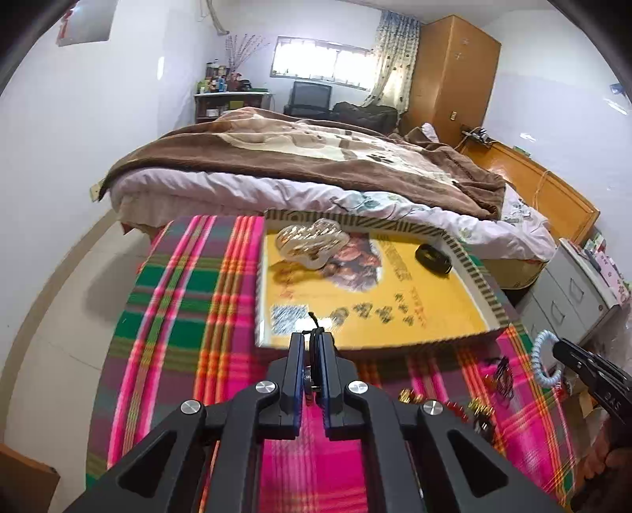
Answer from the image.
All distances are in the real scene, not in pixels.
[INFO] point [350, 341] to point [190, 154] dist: 28.7 inches.
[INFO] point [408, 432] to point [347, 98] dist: 115.5 inches.
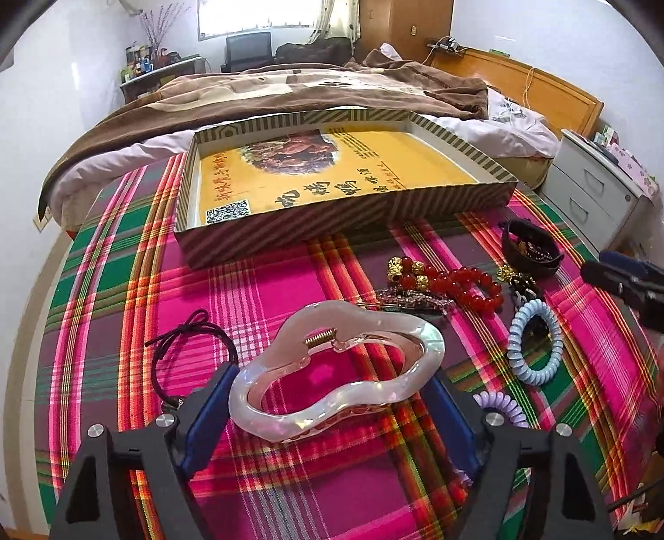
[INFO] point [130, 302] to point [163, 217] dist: 3.9 inches.
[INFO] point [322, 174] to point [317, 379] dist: 7.8 inches.
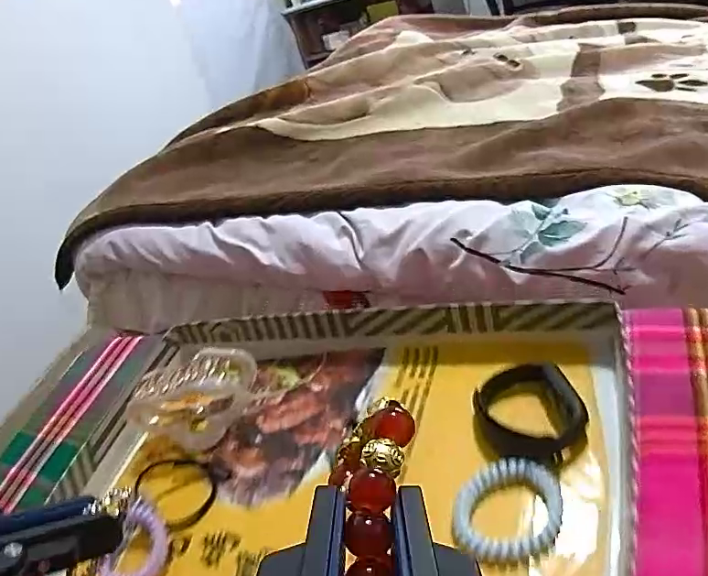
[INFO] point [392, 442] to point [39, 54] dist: 68.5 inches.
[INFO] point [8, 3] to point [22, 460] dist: 59.3 inches.
